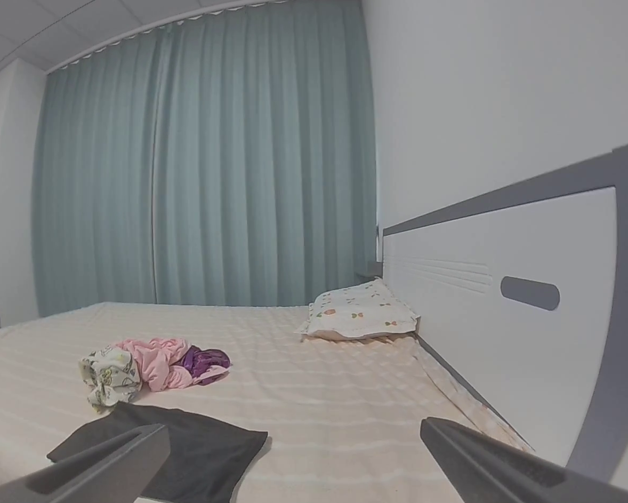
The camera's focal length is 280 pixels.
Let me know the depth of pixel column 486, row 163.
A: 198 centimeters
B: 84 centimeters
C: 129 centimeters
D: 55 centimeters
D

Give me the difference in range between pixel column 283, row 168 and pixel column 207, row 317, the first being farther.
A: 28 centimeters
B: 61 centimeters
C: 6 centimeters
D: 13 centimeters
B

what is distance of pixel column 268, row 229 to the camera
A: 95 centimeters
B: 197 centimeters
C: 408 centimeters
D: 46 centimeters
B

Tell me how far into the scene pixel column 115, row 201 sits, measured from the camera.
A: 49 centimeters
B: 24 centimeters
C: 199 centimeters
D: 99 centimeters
C

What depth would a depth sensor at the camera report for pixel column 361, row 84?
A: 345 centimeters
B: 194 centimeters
B

